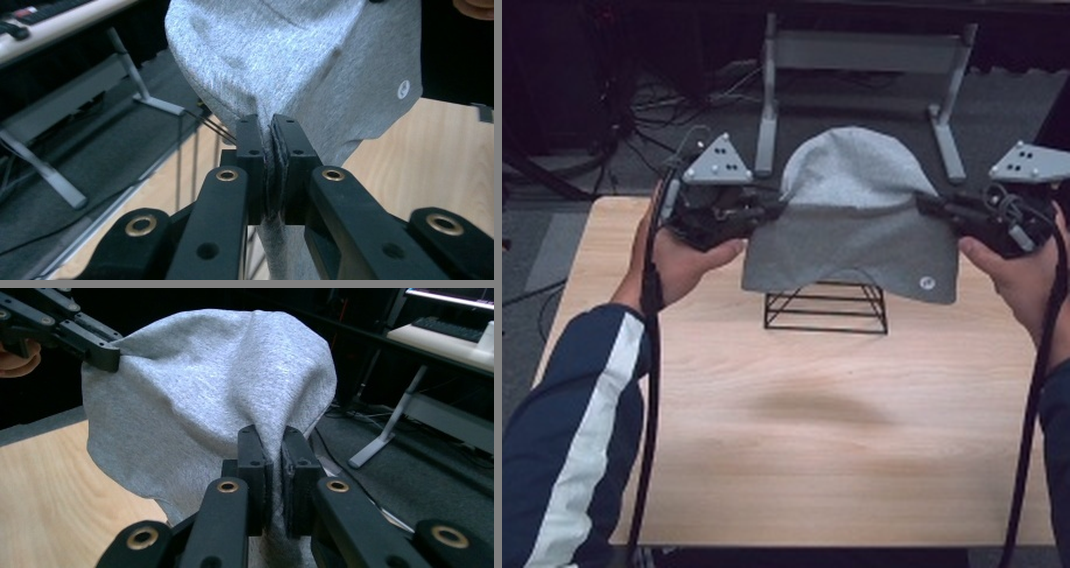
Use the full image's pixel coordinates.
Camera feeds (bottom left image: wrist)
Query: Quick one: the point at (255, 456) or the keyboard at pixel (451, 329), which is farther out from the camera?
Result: keyboard at pixel (451, 329)
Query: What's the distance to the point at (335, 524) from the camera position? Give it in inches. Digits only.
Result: 2.5
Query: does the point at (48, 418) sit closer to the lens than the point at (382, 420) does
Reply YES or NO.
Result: YES
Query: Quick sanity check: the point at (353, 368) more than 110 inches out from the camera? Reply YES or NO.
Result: NO
